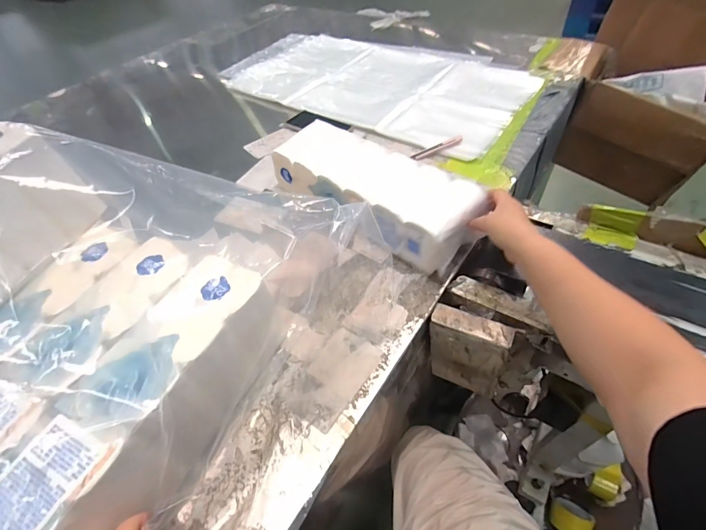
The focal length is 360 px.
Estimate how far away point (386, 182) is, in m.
0.591
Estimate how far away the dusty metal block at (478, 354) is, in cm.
57.5
